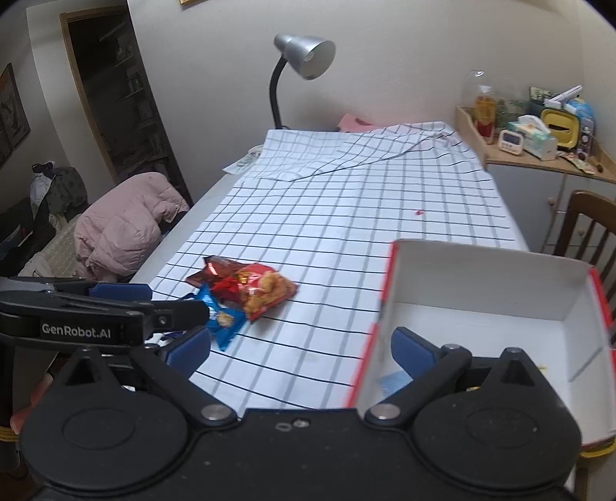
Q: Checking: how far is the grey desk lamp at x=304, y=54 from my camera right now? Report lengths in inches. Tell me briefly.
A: Estimated at 24.2 inches.
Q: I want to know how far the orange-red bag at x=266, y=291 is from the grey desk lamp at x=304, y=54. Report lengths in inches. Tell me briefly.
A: Straight line: 25.0 inches.
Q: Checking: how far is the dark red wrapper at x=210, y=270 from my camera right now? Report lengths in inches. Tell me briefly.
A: About 17.6 inches from the camera.
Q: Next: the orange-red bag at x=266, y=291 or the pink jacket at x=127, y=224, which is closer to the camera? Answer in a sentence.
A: That would be the orange-red bag.
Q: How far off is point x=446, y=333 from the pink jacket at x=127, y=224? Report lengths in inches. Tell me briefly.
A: Around 43.8 inches, point to point.
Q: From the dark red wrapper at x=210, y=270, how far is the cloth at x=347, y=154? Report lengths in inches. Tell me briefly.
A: Just about 22.6 inches.
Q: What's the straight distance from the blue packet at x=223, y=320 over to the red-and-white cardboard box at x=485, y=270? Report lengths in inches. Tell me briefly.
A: Straight line: 13.8 inches.
